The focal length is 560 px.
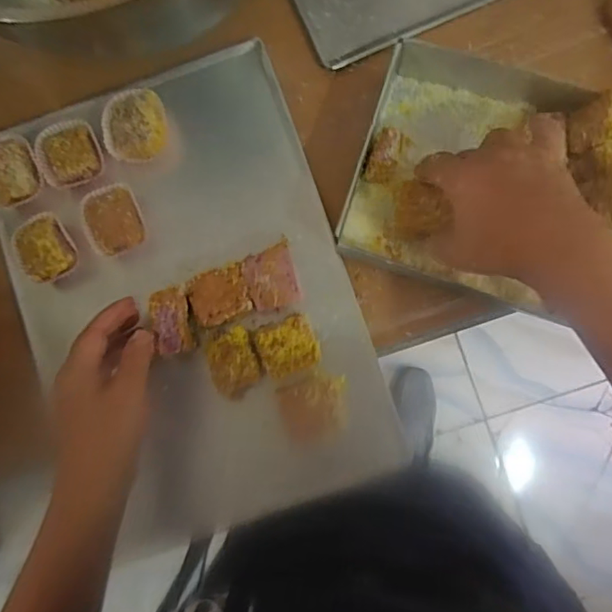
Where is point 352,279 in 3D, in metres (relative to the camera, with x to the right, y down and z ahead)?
(0.036, -0.020, 0.436)

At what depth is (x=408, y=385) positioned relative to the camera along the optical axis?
1.19 m

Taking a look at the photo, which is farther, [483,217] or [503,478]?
[503,478]

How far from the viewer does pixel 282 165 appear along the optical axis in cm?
44.9

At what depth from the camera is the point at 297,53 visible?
452 millimetres

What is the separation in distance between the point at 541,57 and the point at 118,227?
35.9 centimetres

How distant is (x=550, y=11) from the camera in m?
0.45

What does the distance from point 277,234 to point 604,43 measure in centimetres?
30.0

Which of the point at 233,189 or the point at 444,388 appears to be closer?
the point at 233,189

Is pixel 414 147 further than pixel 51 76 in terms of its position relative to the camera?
No

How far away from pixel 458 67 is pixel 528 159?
0.13m

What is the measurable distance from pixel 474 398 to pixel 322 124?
0.93m

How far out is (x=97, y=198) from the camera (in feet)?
1.40

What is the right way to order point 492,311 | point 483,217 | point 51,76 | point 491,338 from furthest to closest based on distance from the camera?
point 491,338 → point 51,76 → point 492,311 → point 483,217

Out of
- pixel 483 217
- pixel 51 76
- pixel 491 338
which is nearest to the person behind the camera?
pixel 483 217

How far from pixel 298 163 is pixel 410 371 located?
0.83 metres

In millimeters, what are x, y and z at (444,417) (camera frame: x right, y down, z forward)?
(312, 252, 1259)

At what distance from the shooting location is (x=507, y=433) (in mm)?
1228

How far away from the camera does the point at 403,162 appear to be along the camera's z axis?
1.425 ft

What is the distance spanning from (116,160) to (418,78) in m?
0.25

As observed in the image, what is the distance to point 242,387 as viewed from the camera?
16.30 inches

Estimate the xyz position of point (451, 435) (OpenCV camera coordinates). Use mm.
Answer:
(328, 290, 1254)

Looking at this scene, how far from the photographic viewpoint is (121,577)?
413 millimetres
